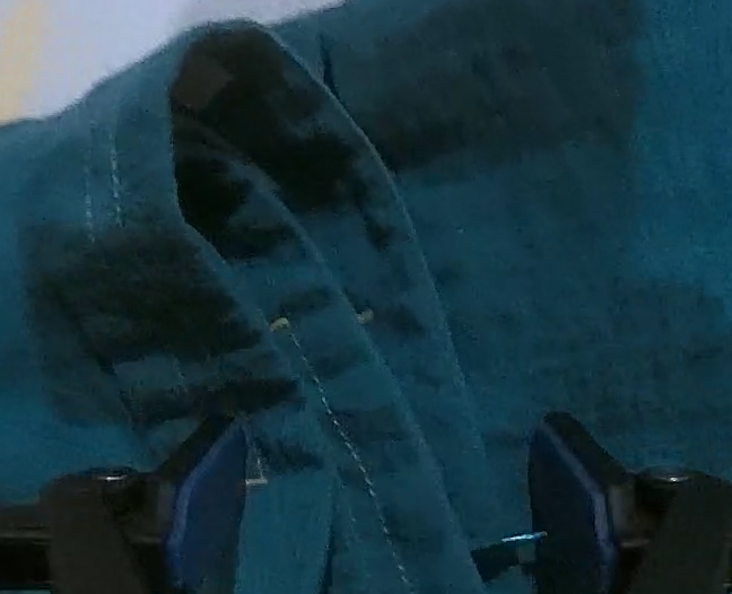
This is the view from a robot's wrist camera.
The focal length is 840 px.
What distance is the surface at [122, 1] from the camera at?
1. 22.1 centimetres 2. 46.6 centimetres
1.
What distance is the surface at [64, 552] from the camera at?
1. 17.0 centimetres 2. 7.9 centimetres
2.
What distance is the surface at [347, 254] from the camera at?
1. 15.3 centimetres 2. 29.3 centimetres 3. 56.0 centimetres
1.
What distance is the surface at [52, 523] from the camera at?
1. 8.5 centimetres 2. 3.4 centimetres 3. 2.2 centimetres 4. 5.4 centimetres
1.
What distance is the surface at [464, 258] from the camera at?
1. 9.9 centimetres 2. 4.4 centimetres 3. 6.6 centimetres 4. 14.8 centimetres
4.
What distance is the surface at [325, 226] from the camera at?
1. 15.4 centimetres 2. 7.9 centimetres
1.
